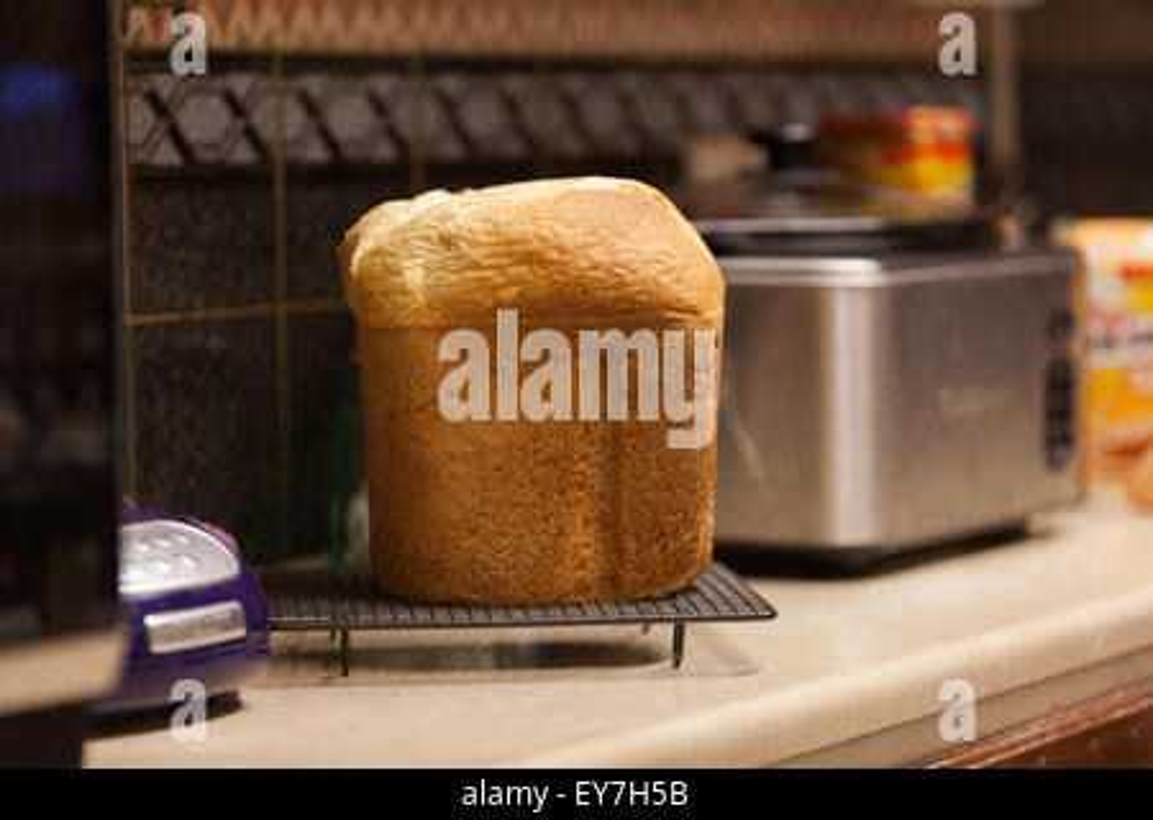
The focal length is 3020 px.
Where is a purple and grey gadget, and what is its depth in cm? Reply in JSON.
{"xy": [185, 611], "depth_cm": 107.5}
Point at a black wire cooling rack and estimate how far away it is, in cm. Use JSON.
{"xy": [400, 613], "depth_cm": 115.1}
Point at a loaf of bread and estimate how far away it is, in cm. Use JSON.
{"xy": [503, 454], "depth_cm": 116.7}
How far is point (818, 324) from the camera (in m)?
1.32
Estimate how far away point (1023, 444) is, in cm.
141.5
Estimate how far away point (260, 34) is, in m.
1.30
